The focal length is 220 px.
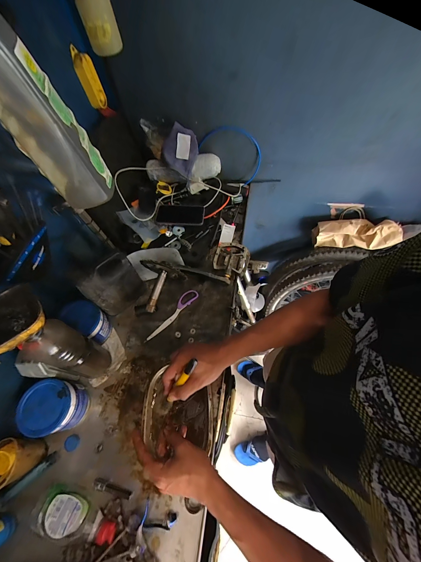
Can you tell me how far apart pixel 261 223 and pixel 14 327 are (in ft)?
3.064

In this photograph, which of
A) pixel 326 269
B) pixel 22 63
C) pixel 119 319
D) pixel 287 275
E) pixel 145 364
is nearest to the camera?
pixel 22 63

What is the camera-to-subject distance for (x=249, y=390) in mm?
1266

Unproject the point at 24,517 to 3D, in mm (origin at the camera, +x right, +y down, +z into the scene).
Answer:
(-379, 482, 457)

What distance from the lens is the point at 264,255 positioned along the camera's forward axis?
124.9 cm

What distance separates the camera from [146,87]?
2.285 ft

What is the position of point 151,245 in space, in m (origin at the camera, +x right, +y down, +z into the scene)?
(-0.181, -0.109, 0.685)

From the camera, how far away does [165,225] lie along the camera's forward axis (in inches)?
27.89

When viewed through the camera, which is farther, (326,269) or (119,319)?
(326,269)

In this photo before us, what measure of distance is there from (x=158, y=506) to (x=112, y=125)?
3.057ft

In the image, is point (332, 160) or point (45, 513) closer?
point (45, 513)

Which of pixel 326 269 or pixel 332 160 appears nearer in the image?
pixel 332 160

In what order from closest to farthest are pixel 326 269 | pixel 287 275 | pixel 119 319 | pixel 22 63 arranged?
1. pixel 22 63
2. pixel 119 319
3. pixel 326 269
4. pixel 287 275

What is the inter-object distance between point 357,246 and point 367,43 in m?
0.669

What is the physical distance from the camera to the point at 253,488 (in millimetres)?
1066

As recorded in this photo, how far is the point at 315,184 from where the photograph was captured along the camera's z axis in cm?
84.0

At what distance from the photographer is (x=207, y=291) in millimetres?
661

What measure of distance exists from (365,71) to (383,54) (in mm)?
32

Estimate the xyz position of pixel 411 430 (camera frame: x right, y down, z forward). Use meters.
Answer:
(0.171, 0.126, 0.189)

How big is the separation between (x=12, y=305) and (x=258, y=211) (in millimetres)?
885

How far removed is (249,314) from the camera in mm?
1168

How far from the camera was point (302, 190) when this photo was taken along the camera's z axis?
0.867 meters

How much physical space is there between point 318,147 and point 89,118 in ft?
2.124
